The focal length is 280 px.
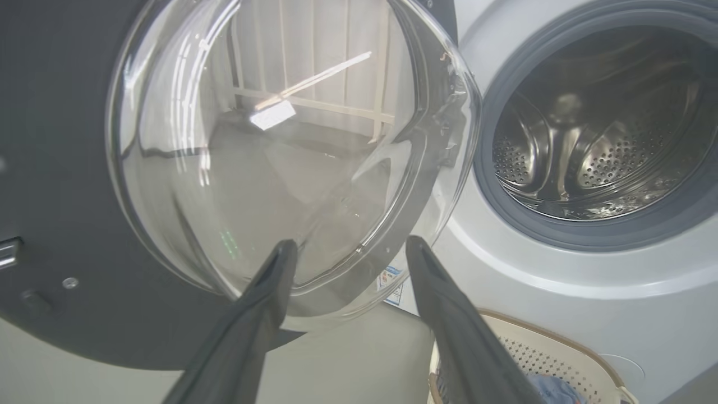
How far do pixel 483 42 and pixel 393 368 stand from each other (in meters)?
0.560

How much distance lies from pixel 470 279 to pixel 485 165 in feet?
0.711

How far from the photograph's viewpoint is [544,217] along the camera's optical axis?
16.79 inches

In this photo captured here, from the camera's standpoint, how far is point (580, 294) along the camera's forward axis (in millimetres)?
424

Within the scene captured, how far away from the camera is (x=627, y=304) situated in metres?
0.394

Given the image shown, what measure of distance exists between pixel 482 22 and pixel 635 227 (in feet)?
1.144

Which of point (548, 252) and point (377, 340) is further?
point (377, 340)

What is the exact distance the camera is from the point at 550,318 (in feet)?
1.522

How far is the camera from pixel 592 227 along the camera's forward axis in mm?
401

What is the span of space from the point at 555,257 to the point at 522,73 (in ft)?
0.947

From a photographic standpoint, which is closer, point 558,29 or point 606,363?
point 558,29

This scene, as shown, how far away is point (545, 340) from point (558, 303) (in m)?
0.080

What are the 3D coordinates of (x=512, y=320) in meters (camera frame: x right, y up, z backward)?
(0.278, -0.223, -0.489)

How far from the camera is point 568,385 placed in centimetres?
44.3

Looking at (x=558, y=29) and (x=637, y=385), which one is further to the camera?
(x=637, y=385)

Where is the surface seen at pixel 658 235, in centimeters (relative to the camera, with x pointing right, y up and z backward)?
(40.3, -5.3, -35.2)

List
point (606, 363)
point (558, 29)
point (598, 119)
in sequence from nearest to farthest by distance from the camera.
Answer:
point (558, 29), point (606, 363), point (598, 119)

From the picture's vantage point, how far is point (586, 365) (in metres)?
0.440

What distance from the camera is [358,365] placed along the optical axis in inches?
20.54

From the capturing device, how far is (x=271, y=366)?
0.507 meters

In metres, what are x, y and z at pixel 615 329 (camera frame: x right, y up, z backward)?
(0.409, -0.212, -0.419)

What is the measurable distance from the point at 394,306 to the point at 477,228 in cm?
29.2

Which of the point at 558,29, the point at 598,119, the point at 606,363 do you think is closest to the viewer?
the point at 558,29
